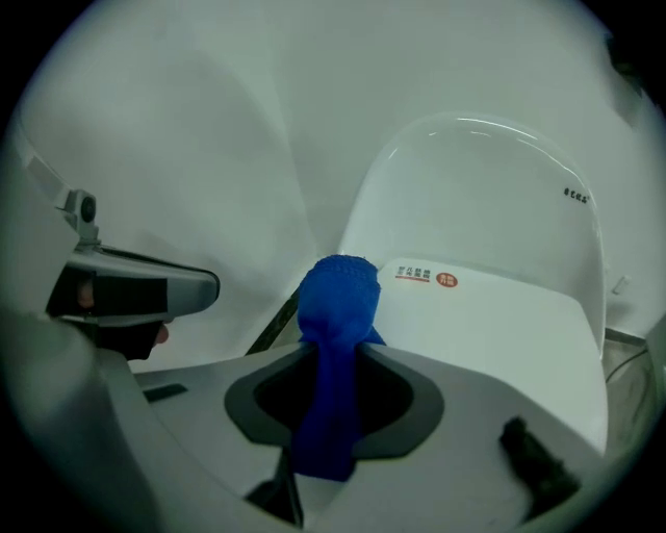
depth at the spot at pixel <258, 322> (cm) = 56
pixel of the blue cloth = <338, 301>
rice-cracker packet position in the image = not in the image
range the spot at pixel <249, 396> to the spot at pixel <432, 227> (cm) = 22
